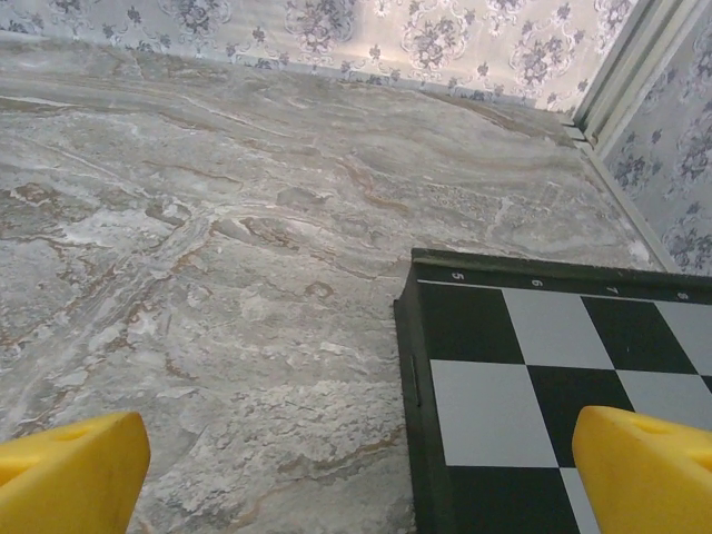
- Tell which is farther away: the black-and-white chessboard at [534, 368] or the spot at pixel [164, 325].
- The spot at pixel [164, 325].
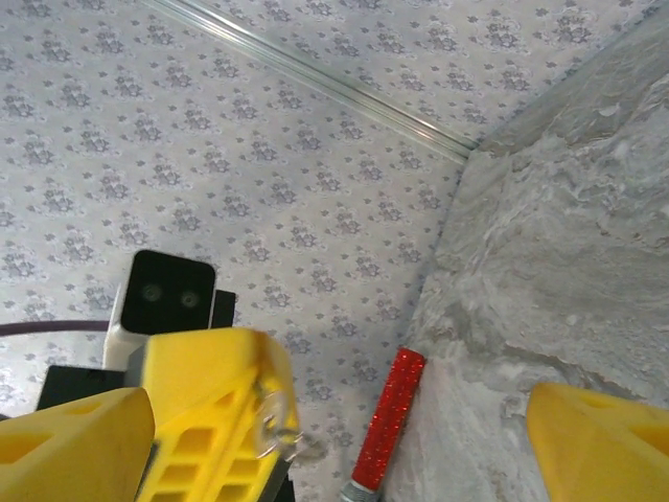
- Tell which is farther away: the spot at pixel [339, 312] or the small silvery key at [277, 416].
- The spot at pixel [339, 312].
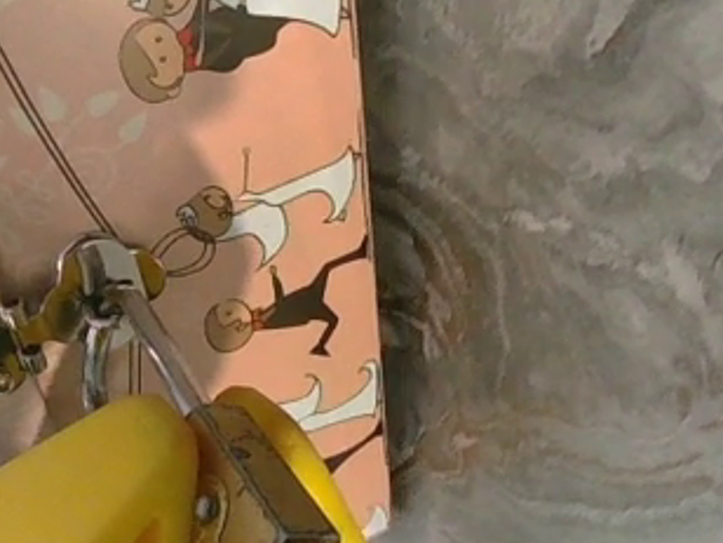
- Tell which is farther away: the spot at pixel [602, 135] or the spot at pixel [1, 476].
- The spot at pixel [602, 135].
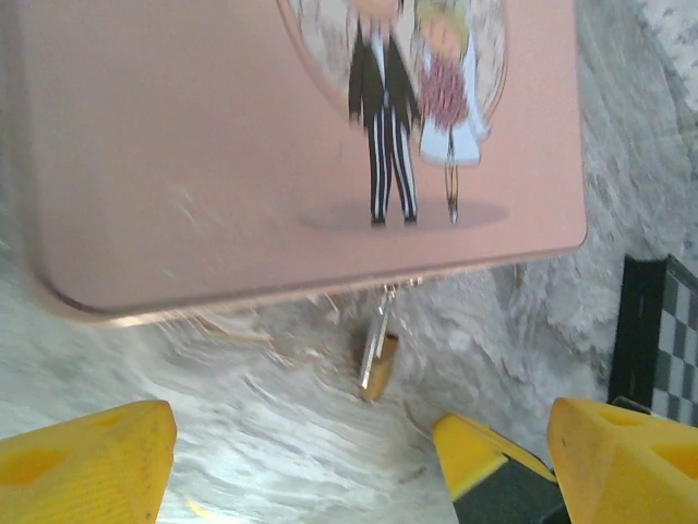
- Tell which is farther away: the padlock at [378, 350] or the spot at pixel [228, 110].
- The padlock at [378, 350].
